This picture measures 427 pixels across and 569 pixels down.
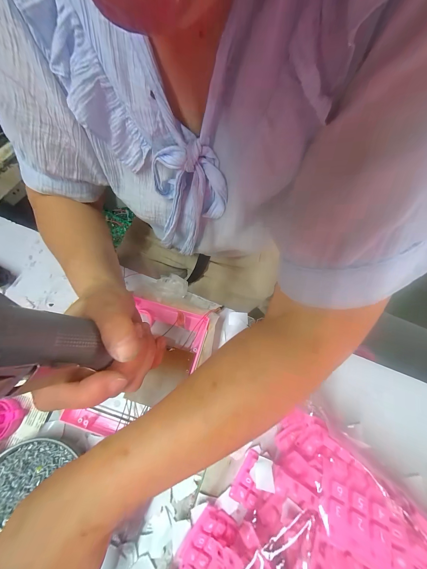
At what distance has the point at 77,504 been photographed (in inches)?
6.21

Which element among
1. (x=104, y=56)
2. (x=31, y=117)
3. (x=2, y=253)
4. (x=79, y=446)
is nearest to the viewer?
(x=104, y=56)

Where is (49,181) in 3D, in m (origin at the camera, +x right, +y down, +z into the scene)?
(-0.206, -0.129, 0.263)

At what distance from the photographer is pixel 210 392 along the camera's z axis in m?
0.165

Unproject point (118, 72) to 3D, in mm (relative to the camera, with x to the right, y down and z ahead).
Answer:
(-76, -169, 167)

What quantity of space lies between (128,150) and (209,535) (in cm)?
40.4

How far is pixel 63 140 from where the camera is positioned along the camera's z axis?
9.10 inches

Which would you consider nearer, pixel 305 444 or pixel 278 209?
pixel 278 209

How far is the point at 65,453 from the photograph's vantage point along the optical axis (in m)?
0.256

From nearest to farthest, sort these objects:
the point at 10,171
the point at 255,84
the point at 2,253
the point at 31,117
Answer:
the point at 255,84 → the point at 31,117 → the point at 2,253 → the point at 10,171

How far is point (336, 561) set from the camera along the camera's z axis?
16.1cm

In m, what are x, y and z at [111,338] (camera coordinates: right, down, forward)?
(-0.065, 0.034, 0.132)

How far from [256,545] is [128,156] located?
15.62 inches

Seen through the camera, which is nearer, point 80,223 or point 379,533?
point 379,533

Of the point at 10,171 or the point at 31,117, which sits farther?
the point at 10,171

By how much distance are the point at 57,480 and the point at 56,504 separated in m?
0.017

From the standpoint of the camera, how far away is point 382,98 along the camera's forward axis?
110mm

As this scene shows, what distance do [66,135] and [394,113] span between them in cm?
28.7

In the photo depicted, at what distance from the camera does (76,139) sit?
224mm

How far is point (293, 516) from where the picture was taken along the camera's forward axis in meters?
0.211

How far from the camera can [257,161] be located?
0.169m

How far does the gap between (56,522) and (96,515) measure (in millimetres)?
27

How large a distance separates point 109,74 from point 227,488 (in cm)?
41.8
